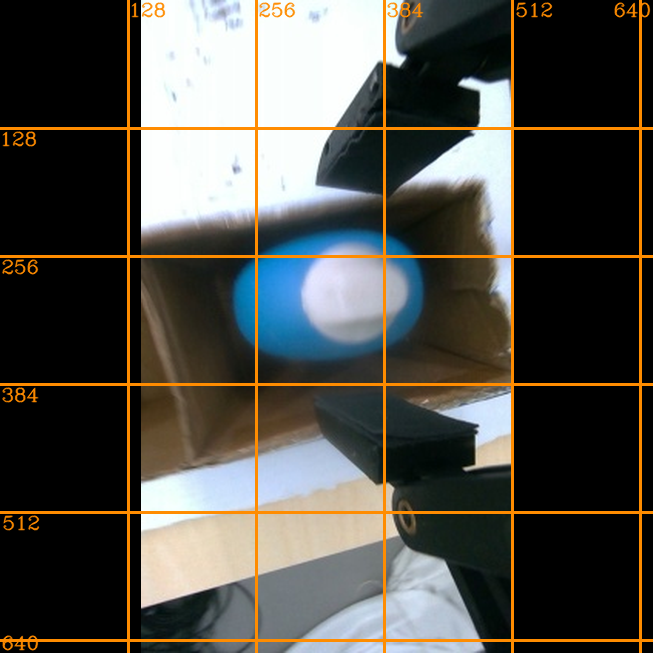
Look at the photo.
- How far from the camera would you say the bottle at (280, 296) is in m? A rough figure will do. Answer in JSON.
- {"answer_m": 0.16}
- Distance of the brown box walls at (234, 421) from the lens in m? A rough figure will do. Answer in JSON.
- {"answer_m": 0.18}
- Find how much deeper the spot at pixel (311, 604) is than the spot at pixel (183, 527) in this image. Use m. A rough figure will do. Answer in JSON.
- {"answer_m": 0.77}
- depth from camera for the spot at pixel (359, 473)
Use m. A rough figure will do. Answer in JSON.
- {"answer_m": 0.33}
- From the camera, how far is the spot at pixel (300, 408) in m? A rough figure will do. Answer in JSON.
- {"answer_m": 0.17}
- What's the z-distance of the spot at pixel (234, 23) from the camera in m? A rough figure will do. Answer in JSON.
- {"answer_m": 0.28}
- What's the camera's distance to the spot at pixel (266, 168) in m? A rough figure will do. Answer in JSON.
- {"answer_m": 0.29}
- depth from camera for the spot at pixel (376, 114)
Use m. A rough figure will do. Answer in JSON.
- {"answer_m": 0.07}
